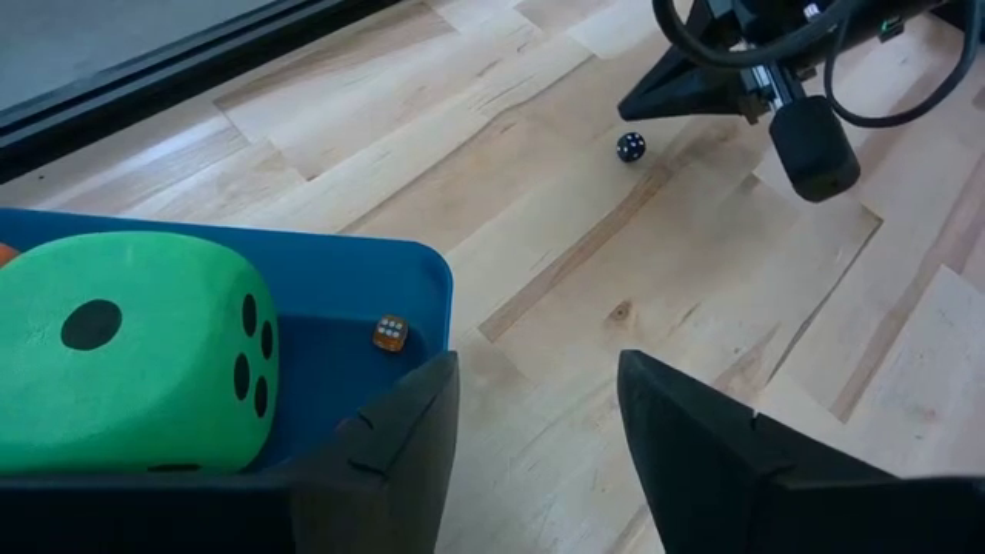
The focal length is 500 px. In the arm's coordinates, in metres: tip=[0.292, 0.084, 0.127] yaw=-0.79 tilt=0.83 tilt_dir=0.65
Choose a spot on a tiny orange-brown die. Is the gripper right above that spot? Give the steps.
Tiny orange-brown die: at (391, 331)
Where the gripper would land: (476, 458)
Error right in the image ~ -0.044 m
Error up in the image ~ 0.056 m
Image right, in the arm's axes = (cos(yaw), sin(yaw)) = (cos(-0.79), sin(-0.79)) = (0.704, -0.710)
Image up, in the arm's axes = (-sin(yaw), cos(yaw)) = (0.710, 0.704)
Move = error right * image right + error up * image up = -0.044 * (0.704, -0.710) + 0.056 * (0.710, 0.704) = (0.009, 0.071) m
Goal = tip + move = (0.292, 0.084) + (0.009, 0.071) = (0.301, 0.155) m
Distance to move = sqrt(0.009**2 + 0.071**2) = 0.072 m
Lined up (within 0.02 m)? 0.072 >= 0.02, so no
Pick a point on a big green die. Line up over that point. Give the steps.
Big green die: at (139, 320)
Where the gripper would land: (476, 458)
Error right in the image ~ -0.120 m
Error up in the image ~ 0.029 m
Image right, in the arm's axes = (cos(yaw), sin(yaw)) = (cos(-0.79), sin(-0.79)) = (0.704, -0.710)
Image up, in the arm's axes = (-sin(yaw), cos(yaw)) = (0.710, 0.704)
Move = error right * image right + error up * image up = -0.120 * (0.704, -0.710) + 0.029 * (0.710, 0.704) = (-0.064, 0.106) m
Goal = tip + move = (0.292, 0.084) + (-0.064, 0.106) = (0.228, 0.190) m
Distance to move = sqrt((-0.064)**2 + 0.106**2) = 0.124 m
Lined up to begin with (within 0.02 m)? 0.124 >= 0.02, so no
